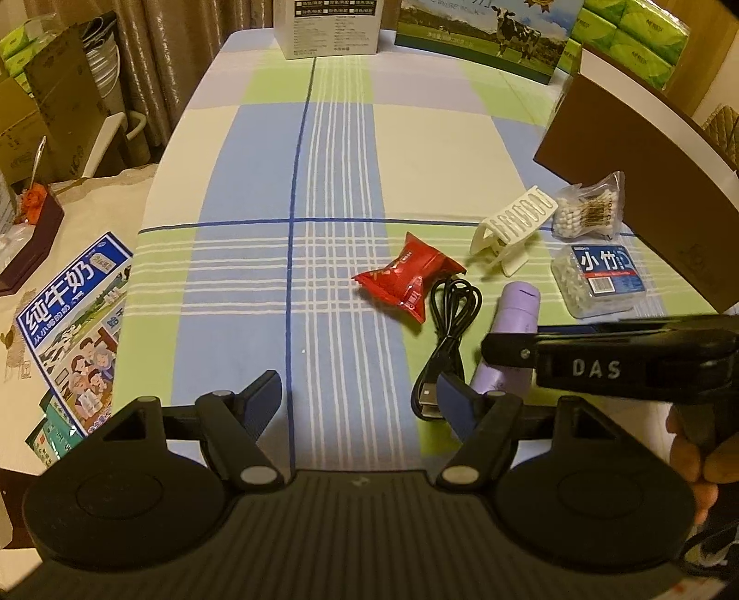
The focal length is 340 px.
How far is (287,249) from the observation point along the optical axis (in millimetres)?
244

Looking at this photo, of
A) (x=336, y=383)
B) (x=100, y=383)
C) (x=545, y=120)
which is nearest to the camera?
(x=336, y=383)

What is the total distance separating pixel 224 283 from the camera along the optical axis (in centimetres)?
22.5

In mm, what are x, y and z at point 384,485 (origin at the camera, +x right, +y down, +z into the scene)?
(4, 36, 58)

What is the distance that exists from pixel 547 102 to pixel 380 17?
0.280 meters

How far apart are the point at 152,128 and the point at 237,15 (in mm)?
626

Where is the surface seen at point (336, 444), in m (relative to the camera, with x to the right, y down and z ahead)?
(-0.014, 0.085, 0.183)

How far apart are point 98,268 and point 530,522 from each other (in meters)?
0.566

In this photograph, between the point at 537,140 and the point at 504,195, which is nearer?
the point at 504,195

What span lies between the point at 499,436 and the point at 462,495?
0.025 metres

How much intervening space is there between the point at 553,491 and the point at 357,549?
38 mm

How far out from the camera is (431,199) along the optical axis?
0.920ft

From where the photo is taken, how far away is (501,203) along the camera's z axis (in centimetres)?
28.9

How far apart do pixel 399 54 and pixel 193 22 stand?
1.140 meters

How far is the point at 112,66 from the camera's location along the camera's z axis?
0.776 meters

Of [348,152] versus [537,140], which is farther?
[537,140]

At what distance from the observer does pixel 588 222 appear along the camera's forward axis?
263 millimetres

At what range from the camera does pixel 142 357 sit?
0.633 feet

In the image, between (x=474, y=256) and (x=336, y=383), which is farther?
(x=474, y=256)

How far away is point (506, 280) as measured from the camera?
0.823 ft

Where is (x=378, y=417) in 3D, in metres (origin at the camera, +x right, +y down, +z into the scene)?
(0.010, 0.071, 0.193)

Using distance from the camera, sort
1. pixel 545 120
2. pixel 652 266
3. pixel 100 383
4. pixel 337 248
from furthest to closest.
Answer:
pixel 545 120, pixel 100 383, pixel 652 266, pixel 337 248

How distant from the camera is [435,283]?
0.737 feet
